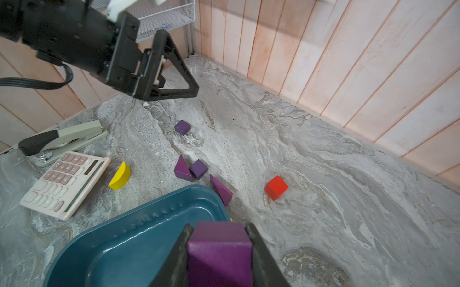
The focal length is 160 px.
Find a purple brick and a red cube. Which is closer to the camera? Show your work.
Purple brick: pixel (219, 245), depth ≈ 6.9 cm
Red cube: pixel (277, 186), depth ≈ 31.7 cm
Comparison: 6.9 < 31.7
Closer to the camera: purple brick
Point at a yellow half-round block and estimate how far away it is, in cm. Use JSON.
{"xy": [120, 178], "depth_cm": 33.3}
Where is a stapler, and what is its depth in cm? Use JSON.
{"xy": [51, 142], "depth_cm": 35.8}
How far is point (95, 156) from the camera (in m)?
0.359
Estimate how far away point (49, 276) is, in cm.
20.6
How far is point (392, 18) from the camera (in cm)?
31.0
